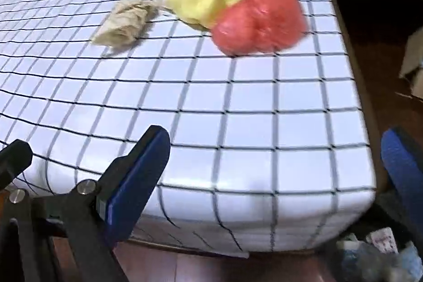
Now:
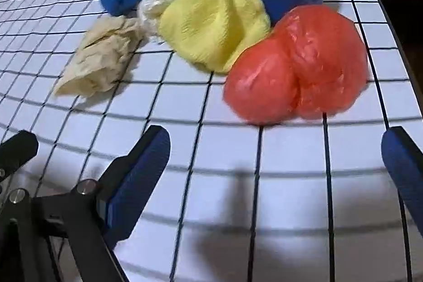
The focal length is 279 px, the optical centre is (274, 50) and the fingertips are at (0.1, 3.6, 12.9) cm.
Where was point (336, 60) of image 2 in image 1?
[281, 13]
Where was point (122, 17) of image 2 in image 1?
out of view
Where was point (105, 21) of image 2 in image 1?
[127, 0]
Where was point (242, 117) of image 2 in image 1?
[221, 50]
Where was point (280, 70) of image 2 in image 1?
[245, 18]
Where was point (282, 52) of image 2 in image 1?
[247, 8]
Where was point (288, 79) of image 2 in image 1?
[250, 23]
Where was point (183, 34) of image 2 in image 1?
[185, 4]
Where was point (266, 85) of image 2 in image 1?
[237, 26]
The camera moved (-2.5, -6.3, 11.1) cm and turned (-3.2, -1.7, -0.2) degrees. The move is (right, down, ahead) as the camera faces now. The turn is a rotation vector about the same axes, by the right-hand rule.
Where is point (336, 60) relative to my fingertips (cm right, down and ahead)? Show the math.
Same point in image 1: (281, 13)
Lens distortion: small
With the camera's turn undone = (281, 13) rotated by (3.2, 1.7, 0.2) degrees = (290, -3)
Parallax in y = -3 − 60 = -63 px
Pixels from centre = -3 − 50 = -53 px
Depth = (focal length × move down − pixels from centre × move ahead) / parallax = (279 × (-6.3) − (-53) × 11.1) / (-63) = (-1757.7 − (-588.3)) / (-63) = -1169.4 / (-63) = 18.6 cm
Right of the camera = (x − centre x) × depth / focal length = (336 − 274) × 18.6 / 279 = 4.1 cm
Down from the camera = (y − centre y) × depth / focal length = (60 − 50) × 18.6 / 279 = 0.7 cm
From the fingertips = (right, down, depth) − fingertips = (4.1, 0.7, 18.6) − (0.1, 3.6, 12.9) = (4.0, -2.9, 5.7) cm
Would the fingertips close on that exact spot? no
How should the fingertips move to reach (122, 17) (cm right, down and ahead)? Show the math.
Same point in image 1: out of view, so can't triangulate
Depth by eye ≈ 25.8 cm
Right of the camera ≈ -15.7 cm
Down from the camera ≈ -3.5 cm
From the fingertips = (right, down, depth) − fingertips = (-15.7, -3.5, 25.8) − (0.1, 3.6, 12.9) = (-15.8, -7.1, 12.9) cm
Would the fingertips close on that exact spot? no
